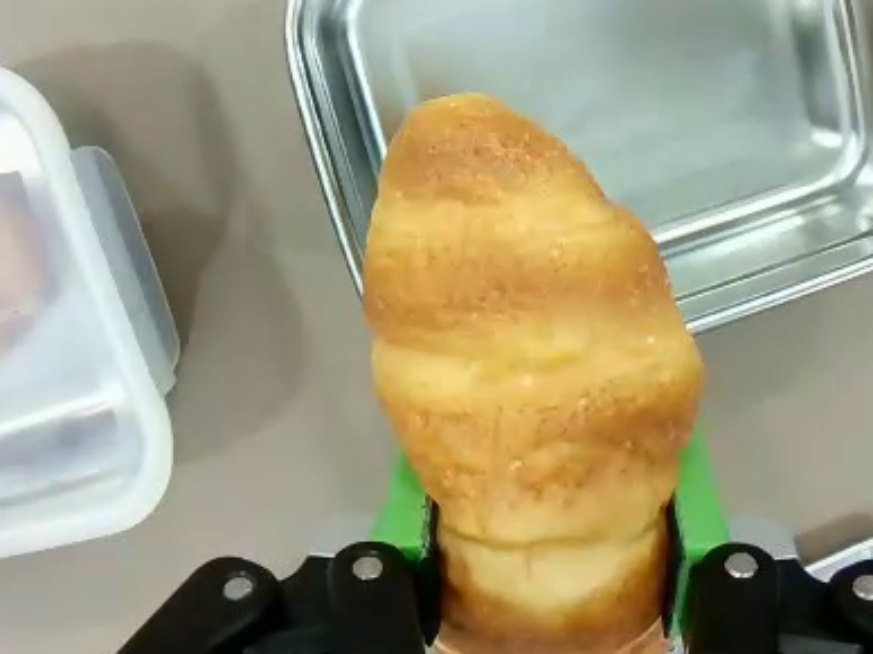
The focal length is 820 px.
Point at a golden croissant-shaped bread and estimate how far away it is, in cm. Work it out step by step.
Position in the image: (536, 358)
Edges: (405, 449), (700, 376)
Size in the image = √((700 − 405)² + (449 − 376)²) = 304 px
Real size ≈ 4.5 cm
Distance = focal length × real size ÷ size in the image = 820 × 4.5 ÷ 304 = 12.1 cm
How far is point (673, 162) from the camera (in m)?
0.265
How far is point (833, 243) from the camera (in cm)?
24.2
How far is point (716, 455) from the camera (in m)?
0.299
